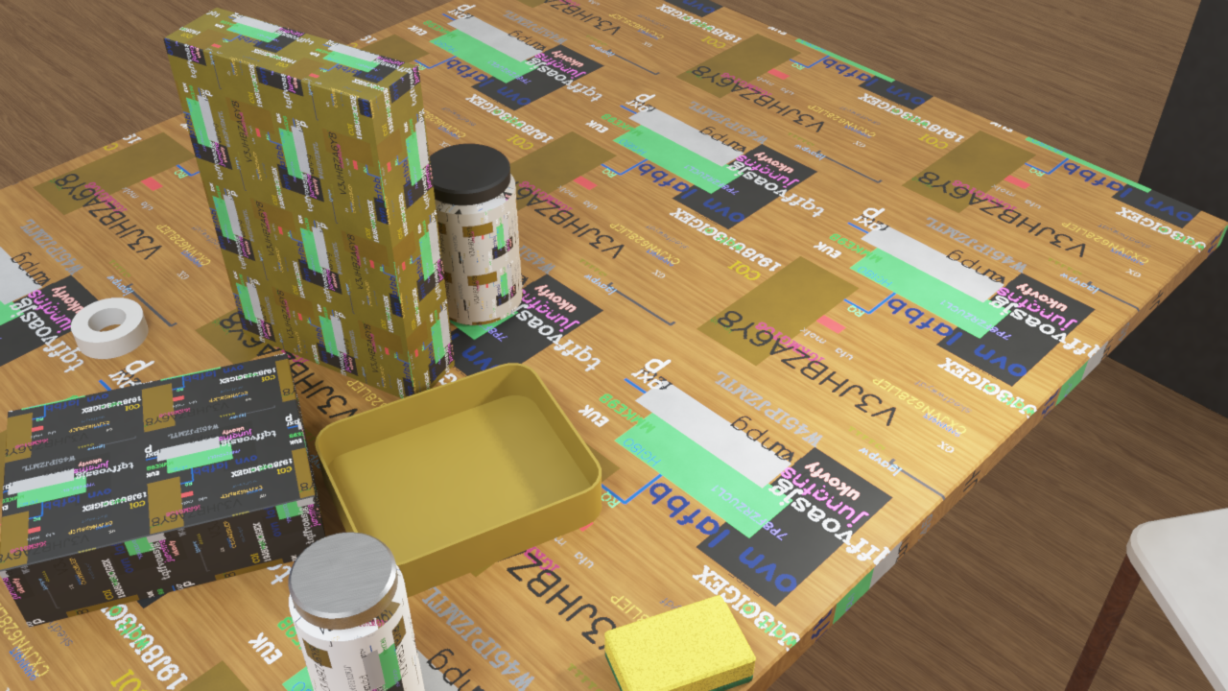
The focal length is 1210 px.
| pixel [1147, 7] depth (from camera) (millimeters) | 3584 |
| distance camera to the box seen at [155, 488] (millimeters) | 845 |
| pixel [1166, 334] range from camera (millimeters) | 2314 |
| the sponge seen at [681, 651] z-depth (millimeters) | 790 |
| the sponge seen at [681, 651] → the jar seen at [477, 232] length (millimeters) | 392 |
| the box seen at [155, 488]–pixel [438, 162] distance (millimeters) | 346 |
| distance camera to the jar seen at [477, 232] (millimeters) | 997 |
